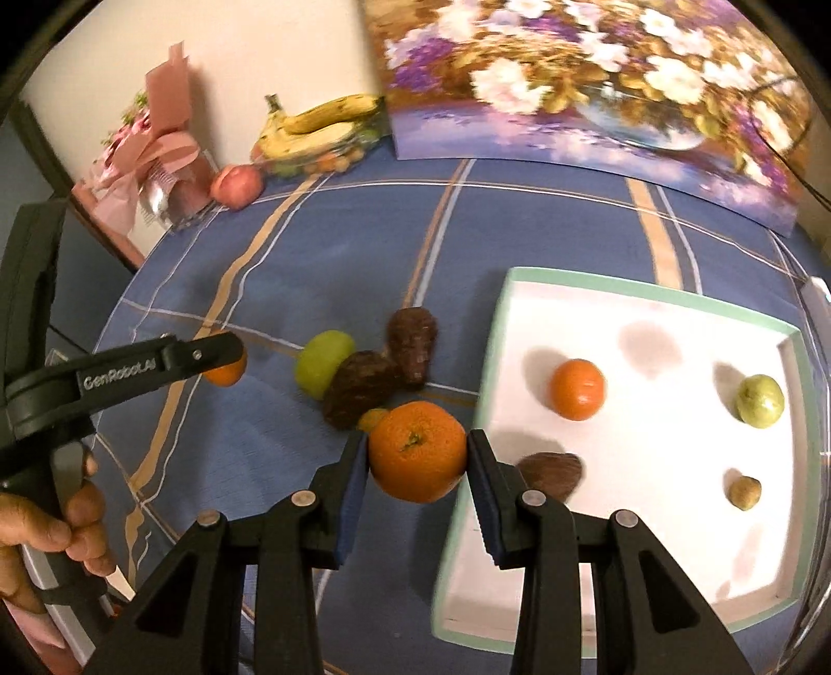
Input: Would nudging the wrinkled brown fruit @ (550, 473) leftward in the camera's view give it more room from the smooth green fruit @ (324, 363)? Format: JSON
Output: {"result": "no"}
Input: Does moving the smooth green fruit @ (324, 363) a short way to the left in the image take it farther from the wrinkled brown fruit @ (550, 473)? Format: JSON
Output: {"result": "yes"}
